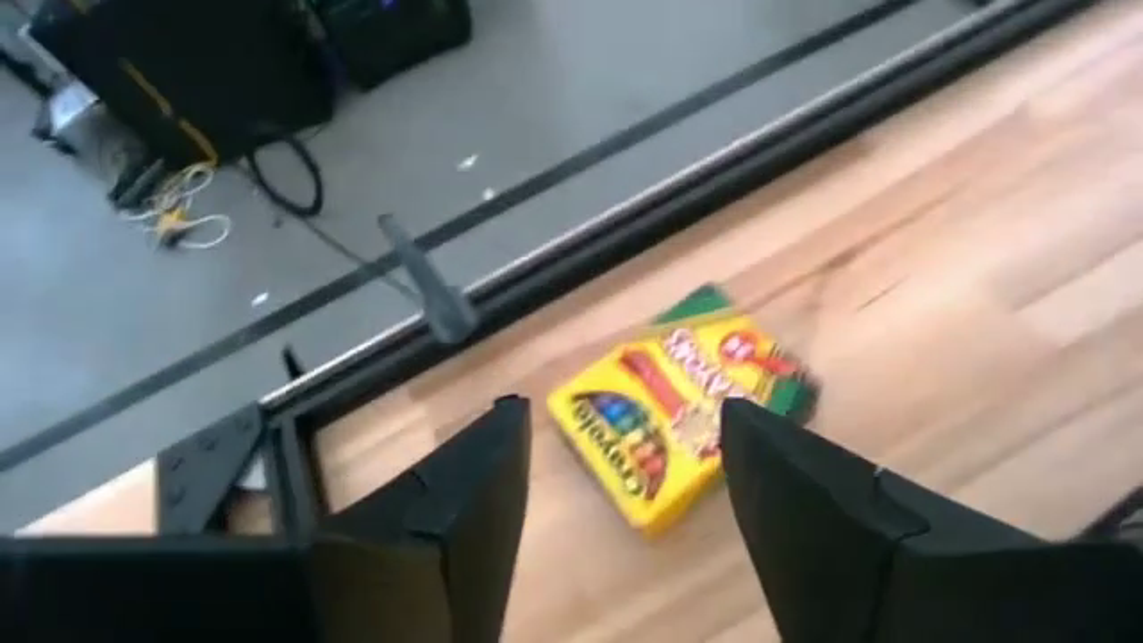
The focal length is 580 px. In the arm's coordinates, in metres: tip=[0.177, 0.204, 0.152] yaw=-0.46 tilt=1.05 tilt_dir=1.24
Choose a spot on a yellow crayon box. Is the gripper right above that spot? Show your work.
Yellow crayon box: at (633, 409)
Where the gripper would land: (692, 619)
Gap right in the picture ≈ -0.014 m
Gap up in the picture ≈ 0.079 m
Picture right, in the arm's axes = (cos(yaw), sin(yaw)) = (cos(-0.46), sin(-0.46)) = (0.896, -0.444)
Picture up, in the arm's axes = (-sin(yaw), cos(yaw)) = (0.444, 0.896)
Move = gap right × picture right + gap up × picture up = -0.014 × (0.896, -0.444) + 0.079 × (0.444, 0.896) = (0.023, 0.077) m
New position = tip + move = (0.177, 0.204) + (0.023, 0.077) = (0.200, 0.281) m
Distance to move = √(0.023² + 0.077²) = 0.080 m
Lined up (within 0.02 m)? 0.080 ≥ 0.02, so no
